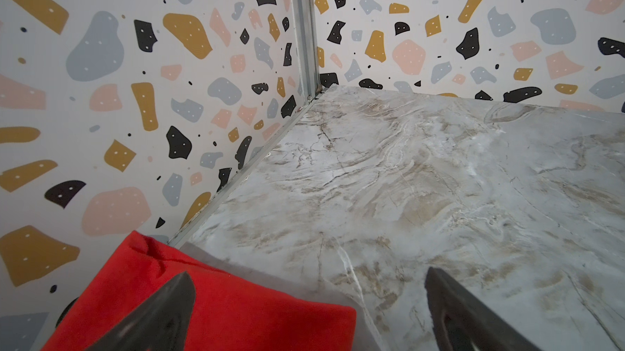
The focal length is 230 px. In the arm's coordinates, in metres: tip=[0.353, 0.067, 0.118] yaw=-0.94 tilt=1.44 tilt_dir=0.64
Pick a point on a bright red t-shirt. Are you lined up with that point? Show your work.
Bright red t-shirt: pixel (233, 309)
Where the gripper would land if lowered straight down: below the image
Error right in the image ≈ -0.070 m
Error up in the image ≈ 0.040 m
Image right, in the arm's axes = (cos(yaw), sin(yaw)) = (cos(-0.94), sin(-0.94)) = (0.590, -0.808)
Image up, in the arm's axes = (-sin(yaw), cos(yaw)) = (0.808, 0.590)
Move = error right × image right + error up × image up = -0.070 × (0.590, -0.808) + 0.040 × (0.808, 0.590) = (-0.009, 0.080) m
New position = tip + move = (0.353, 0.067) + (-0.009, 0.080) = (0.344, 0.147) m
Distance to move = √((-0.009)² + 0.080²) = 0.081 m
Lined up (within 0.02 m)? 0.081 ≥ 0.02, so no
